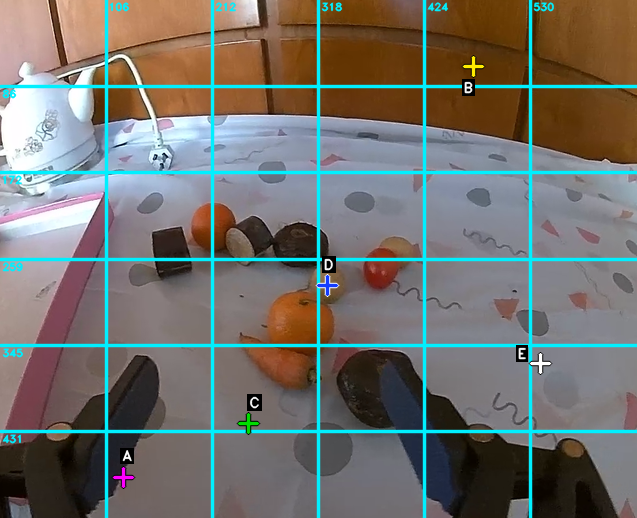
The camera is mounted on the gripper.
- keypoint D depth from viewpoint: 240 mm
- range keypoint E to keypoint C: 198 mm
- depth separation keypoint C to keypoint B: 246 mm
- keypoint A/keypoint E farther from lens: Keypoint E
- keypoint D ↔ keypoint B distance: 406 mm
